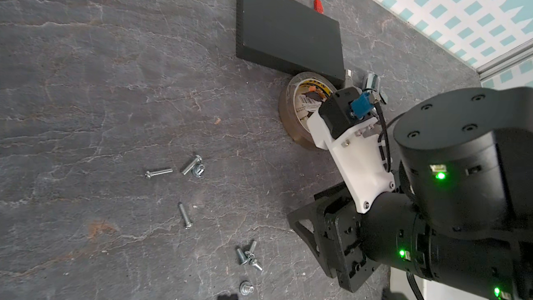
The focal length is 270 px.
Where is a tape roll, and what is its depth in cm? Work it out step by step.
Position in the image: (309, 88)
Opposite edges: (294, 140), (313, 72)
Apparent span = √((313 − 294)² + (140 − 72)²) = 71 px
Real span ≈ 9.5 cm
Depth = focal length × real span ÷ apparent span = 270 × 9.5 ÷ 71 = 36.1 cm
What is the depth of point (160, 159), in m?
0.260
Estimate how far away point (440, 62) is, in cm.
66.6
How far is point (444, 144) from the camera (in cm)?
13.4
